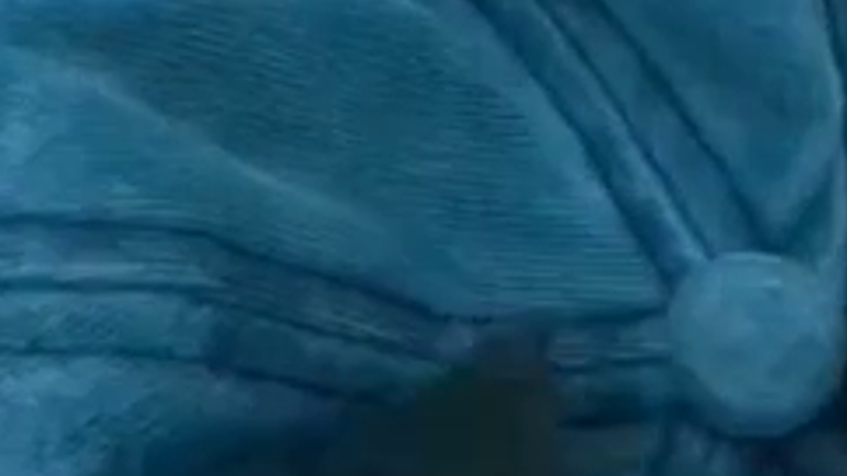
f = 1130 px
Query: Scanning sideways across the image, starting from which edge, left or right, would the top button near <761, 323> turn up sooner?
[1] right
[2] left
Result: [1] right
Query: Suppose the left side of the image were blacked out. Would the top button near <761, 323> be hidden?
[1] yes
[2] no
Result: [2] no
